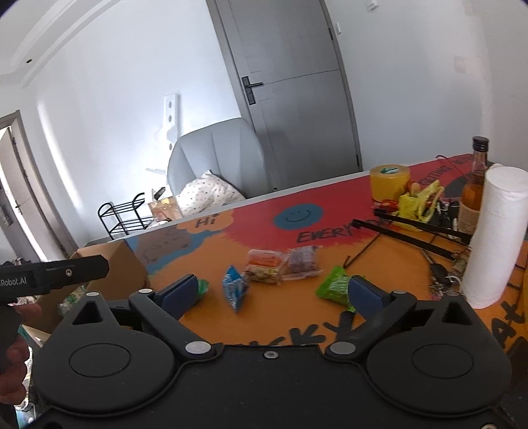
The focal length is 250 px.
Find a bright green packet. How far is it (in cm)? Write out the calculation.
Position in the image: (335, 287)
Edge pixels: (334, 302), (347, 274)
Apparent span = √((347 − 334)² + (302 − 274)²) = 31 px
Real span ≈ 3.6 cm
Depth = focal length × real span ÷ apparent span = 250 × 3.6 ÷ 31 = 29.0 cm
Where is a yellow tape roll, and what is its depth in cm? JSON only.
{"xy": [389, 183], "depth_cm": 40.3}
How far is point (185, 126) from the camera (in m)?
1.88
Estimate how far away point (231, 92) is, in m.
1.76
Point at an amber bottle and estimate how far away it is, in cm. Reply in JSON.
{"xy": [474, 195], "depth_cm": 25.3}
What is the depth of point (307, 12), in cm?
140.8
